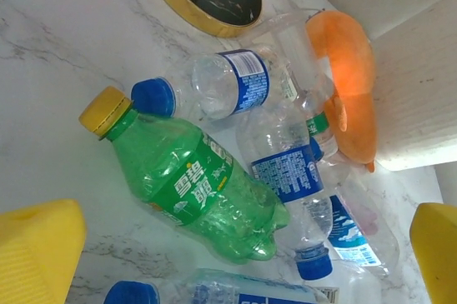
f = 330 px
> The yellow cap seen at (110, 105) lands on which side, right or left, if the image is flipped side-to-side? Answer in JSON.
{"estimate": "right"}
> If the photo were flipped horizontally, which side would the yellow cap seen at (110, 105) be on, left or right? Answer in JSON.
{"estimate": "right"}
